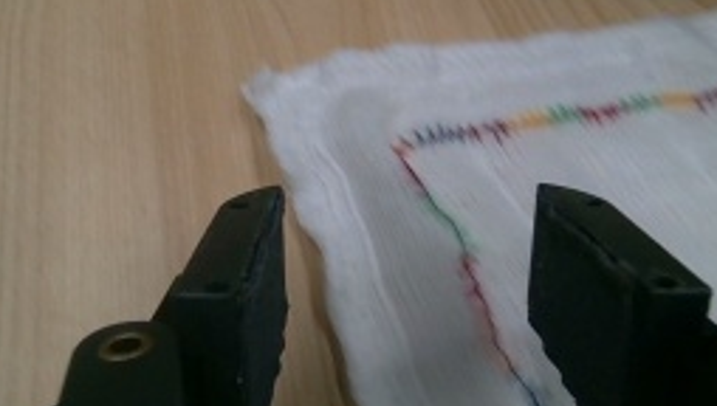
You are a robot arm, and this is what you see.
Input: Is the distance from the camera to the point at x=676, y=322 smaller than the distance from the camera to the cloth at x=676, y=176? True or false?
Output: True.
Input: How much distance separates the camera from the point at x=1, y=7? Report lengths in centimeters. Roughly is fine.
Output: Around 15 cm.
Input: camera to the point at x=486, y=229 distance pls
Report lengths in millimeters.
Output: Around 137 mm.
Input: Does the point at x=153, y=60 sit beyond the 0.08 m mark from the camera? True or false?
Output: True.
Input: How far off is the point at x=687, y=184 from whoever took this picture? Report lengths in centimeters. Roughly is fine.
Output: Around 15 cm.
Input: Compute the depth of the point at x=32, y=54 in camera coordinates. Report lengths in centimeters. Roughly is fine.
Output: Around 15 cm.
